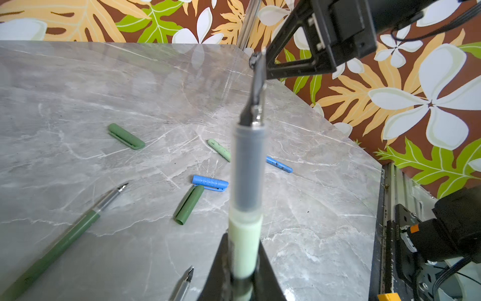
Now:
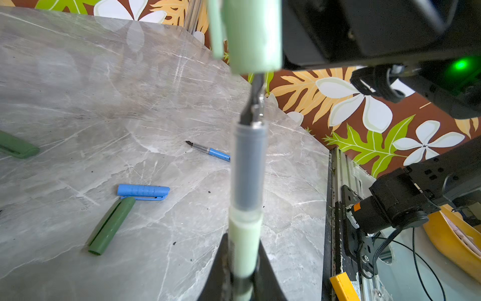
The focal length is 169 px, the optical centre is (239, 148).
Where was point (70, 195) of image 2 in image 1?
[163, 179]
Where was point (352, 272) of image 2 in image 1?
[405, 297]
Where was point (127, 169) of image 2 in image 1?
[197, 164]
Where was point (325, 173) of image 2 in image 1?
[376, 189]
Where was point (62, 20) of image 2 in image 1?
[152, 49]
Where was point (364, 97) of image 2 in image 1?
[429, 109]
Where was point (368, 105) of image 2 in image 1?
[434, 118]
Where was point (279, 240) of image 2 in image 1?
[323, 245]
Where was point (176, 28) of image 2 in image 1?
[230, 46]
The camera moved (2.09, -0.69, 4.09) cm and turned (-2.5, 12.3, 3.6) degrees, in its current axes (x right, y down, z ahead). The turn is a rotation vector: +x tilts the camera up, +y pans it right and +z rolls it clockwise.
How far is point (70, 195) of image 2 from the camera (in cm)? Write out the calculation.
In image 1: (163, 179)
Lens distortion: small
Corrected for the turn = (163, 179) rotated by (2.5, -12.3, -3.6) degrees = (117, 182)
Parallax in x = 117 - 70 = 47 px
Pixels from centre = 117 - 239 = -122 px
Depth = (focal length * move right - pixels from centre * move ahead) / parallax = (169 * 2.09 - (-122) * 4.09) / 47 = (353.21 - (-498.98)) / 47 = 852.19 / 47 = 18.1 cm
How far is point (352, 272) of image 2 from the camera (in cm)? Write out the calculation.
In image 1: (405, 297)
Lens distortion: small, but non-square pixels can throw off triangulation
Depth by eye ≈ 30.1 cm
